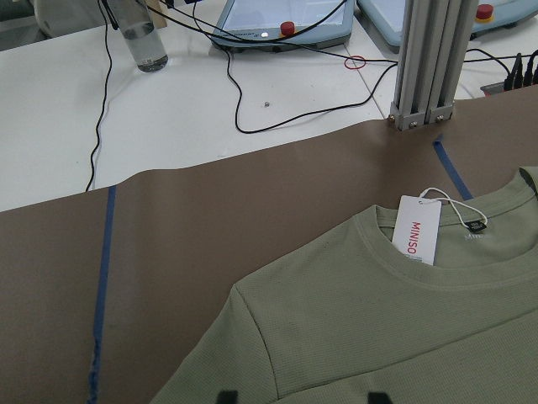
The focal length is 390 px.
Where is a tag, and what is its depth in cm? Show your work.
Location: (419, 214)
Endpoints: (395, 226), (437, 232)
Size in the image = sqrt((437 - 395)^2 + (232 - 226)^2) = 42 px
True size ≈ 4.1 cm
Distance = focal length * true size / size in the image = 390 * 4.1 / 42 = 38.1 cm
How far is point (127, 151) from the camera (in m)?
0.699
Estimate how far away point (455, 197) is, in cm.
41.2
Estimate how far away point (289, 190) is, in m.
0.452
